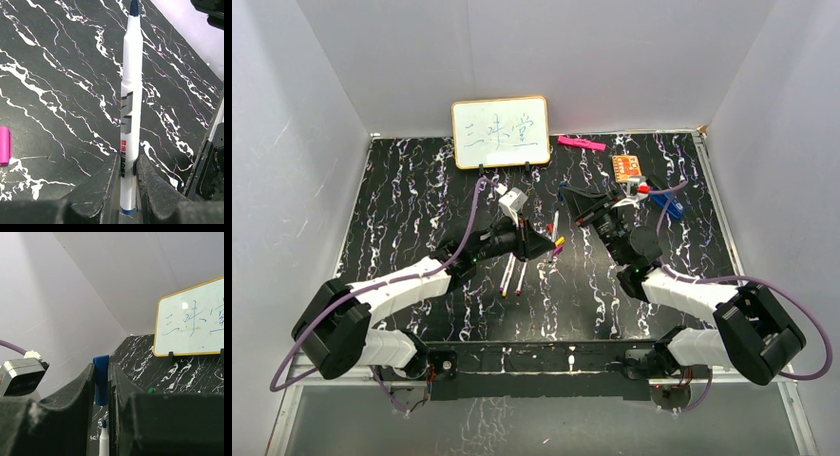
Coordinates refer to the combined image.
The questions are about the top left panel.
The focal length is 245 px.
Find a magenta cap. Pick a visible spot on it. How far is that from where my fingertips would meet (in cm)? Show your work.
Where the fingertips would meet: pixel (128, 160), depth ≈ 14.9 cm
Magenta cap: pixel (4, 144), depth ≈ 26.6 cm
Ahead = object depth − fingertip depth = 26.6 − 14.9 = 11.7 cm
Right of the fingertips ≈ -13.8 cm
Down from the fingertips ≈ -0.3 cm
Distance = √(ahead² + right² + down²) = √(11.7² + (-13.8)² + (-0.3)²) = 18.1 cm
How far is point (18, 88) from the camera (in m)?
0.31
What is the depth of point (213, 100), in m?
0.57
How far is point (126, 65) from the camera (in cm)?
10.6
